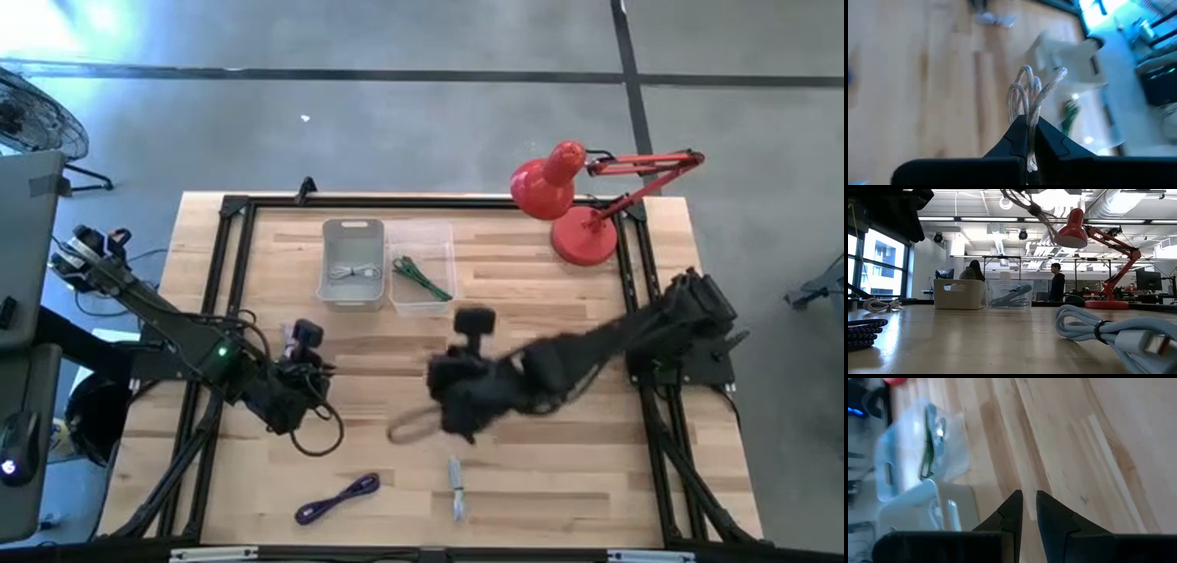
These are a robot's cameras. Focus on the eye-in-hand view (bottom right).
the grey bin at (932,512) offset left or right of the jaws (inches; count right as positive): -7.0
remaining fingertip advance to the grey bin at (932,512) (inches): 7.6
